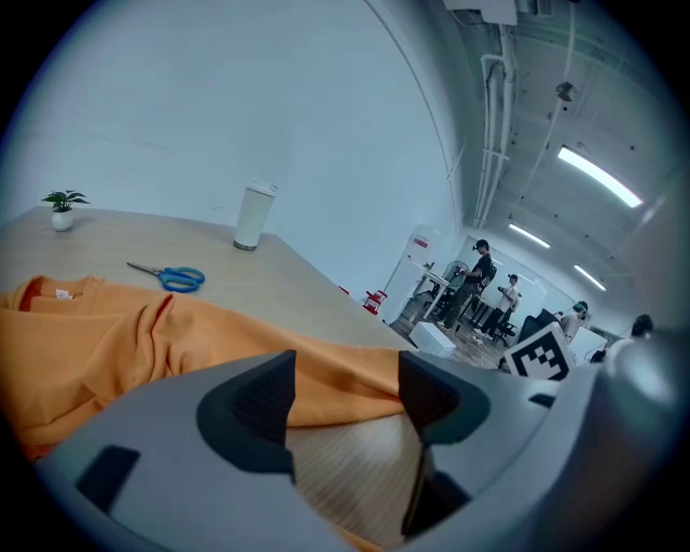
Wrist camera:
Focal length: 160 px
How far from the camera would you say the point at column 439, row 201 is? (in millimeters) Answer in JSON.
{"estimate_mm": 2004}

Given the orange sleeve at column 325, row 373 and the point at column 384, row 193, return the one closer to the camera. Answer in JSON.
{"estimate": "orange sleeve at column 325, row 373"}

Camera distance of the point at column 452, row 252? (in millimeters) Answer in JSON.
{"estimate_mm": 4432}

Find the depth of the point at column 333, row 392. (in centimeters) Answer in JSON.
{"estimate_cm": 15.4}

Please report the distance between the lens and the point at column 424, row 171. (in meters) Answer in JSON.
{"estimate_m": 1.353}

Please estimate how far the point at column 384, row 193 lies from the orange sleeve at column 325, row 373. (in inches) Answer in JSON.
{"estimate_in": 48.6}

